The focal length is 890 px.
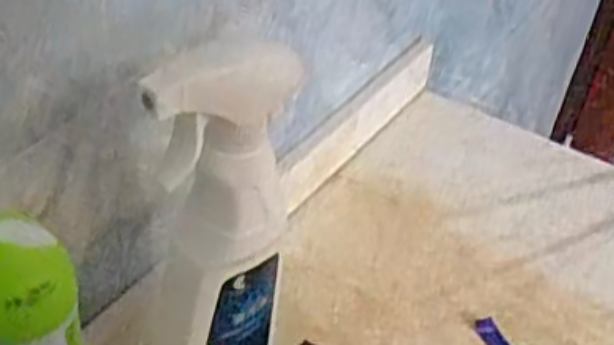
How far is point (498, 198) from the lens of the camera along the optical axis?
81.5 cm

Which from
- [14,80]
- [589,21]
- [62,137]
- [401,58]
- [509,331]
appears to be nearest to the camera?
[14,80]

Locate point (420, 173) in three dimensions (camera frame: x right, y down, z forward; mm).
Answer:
(102, 1, 830)

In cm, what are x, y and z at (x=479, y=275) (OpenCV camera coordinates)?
(13.5, 8.2, 71.6)

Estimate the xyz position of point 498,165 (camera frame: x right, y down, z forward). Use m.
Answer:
(0.178, -0.006, 0.856)

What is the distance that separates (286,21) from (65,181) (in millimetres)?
231

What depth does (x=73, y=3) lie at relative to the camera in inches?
16.73

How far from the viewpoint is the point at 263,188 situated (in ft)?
1.504

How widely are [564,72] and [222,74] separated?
4.524ft

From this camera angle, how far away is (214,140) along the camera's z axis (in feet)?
1.429

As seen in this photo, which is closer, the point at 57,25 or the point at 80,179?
the point at 57,25

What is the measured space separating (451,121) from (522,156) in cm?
7.5

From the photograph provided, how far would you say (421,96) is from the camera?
2.965ft

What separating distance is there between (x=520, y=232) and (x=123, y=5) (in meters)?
0.436

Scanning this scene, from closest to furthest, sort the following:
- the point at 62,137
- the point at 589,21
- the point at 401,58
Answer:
the point at 62,137 < the point at 401,58 < the point at 589,21

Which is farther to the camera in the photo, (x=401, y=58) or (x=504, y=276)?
(x=401, y=58)

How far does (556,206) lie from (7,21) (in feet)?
1.801

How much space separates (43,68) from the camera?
0.424 m

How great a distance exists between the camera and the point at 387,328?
66.2 centimetres

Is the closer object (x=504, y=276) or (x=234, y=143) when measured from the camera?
(x=234, y=143)

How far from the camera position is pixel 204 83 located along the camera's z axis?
397 millimetres

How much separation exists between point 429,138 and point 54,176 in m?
0.476

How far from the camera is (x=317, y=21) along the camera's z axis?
68.6 centimetres
